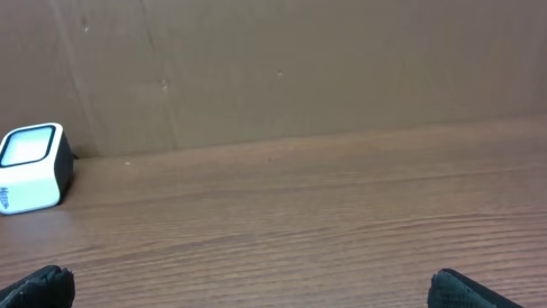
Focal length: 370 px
camera to pixel (538, 100) distance pls
a: 64.6 cm
b: 21.1 cm
c: 30.7 cm
d: 44.5 cm
a

whether pixel (475, 118) is farther from the viewer than pixel (425, 211)
a: Yes
b: No
a

What's the distance to pixel (134, 54) from the camera position?
a: 40.8 cm
b: 116.6 cm
c: 82.2 cm
d: 57.9 cm
d

How far back is pixel (16, 41) relative to pixel (447, 183), as seen by the camera?
a: 22.8 cm
b: 9.2 cm
c: 14.5 cm
b

Determine the distance from pixel (538, 100) to pixel (134, 54).
a: 69.0 cm
b: 125.5 cm
a

What's the distance from my viewpoint to pixel (118, 292)?
a: 53.8 cm
b: 83.7 cm
c: 130.2 cm
d: 34.6 cm
d

